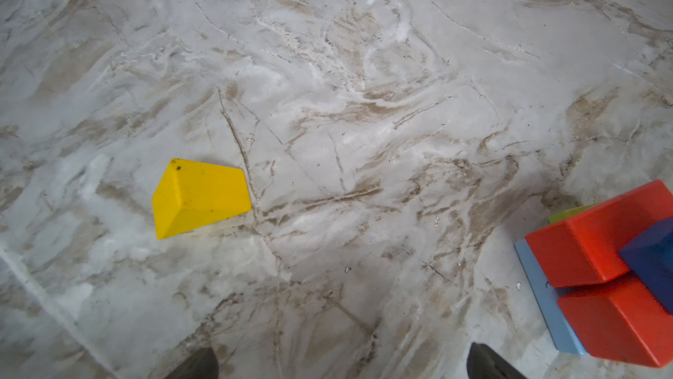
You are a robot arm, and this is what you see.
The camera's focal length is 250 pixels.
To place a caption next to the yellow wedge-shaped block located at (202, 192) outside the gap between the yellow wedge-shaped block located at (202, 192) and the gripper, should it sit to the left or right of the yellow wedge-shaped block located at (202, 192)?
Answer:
Left.
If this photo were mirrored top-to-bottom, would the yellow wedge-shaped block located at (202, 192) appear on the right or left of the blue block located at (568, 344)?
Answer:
Left.
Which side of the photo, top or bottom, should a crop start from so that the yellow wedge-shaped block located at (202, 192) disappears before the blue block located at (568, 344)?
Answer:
Top.
